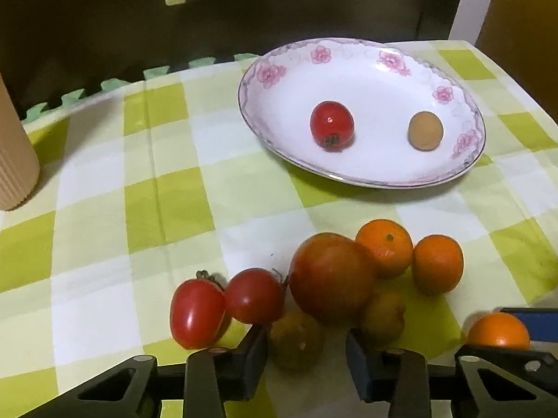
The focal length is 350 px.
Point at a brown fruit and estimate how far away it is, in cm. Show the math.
Position in the image: (331, 270)
Edges: (294, 254), (367, 300)
Size in the image = √((367 − 294)² + (300 − 254)²) = 86 px
Physical size ≈ 4.1 cm
Depth = focal length × physical size / size in the image = 350 × 4.1 / 86 = 16.7 cm
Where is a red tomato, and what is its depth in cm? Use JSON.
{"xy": [331, 121], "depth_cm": 21.3}
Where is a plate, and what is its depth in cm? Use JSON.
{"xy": [382, 84], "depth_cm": 27.3}
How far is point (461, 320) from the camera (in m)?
0.184
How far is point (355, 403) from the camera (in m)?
0.156
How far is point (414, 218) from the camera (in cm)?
21.5
